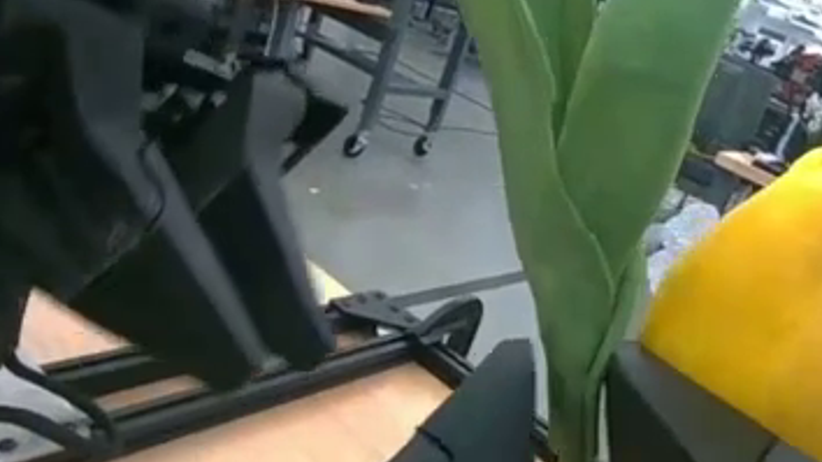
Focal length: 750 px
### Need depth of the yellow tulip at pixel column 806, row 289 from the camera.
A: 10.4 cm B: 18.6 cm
A

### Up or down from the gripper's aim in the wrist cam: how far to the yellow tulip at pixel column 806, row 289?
1.2 cm up

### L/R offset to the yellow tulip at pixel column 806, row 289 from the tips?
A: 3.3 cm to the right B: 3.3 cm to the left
A

